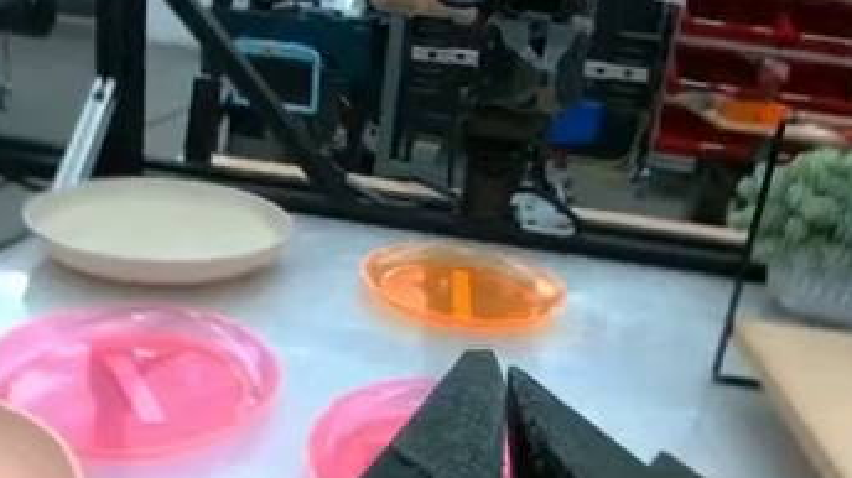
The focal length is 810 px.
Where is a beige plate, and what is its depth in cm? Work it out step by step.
Pixel: (130, 229)
Edge pixels: (33, 231), (291, 231)
Apparent size = 291 - 33 = 258 px
True size ≈ 18.8 cm
Depth = focal length · true size / apparent size = 810 · 18.8 / 258 = 59.0 cm
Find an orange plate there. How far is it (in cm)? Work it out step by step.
Pixel: (461, 288)
Edge pixels: (361, 274), (560, 302)
Apparent size = √((560 - 361)² + (302 - 274)²) = 201 px
True size ≈ 15.1 cm
Depth = focal length · true size / apparent size = 810 · 15.1 / 201 = 60.9 cm
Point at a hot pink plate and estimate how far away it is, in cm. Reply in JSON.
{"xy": [142, 377], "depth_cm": 43.7}
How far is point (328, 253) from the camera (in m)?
0.665
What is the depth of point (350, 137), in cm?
275.5
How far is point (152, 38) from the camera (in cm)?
80.7
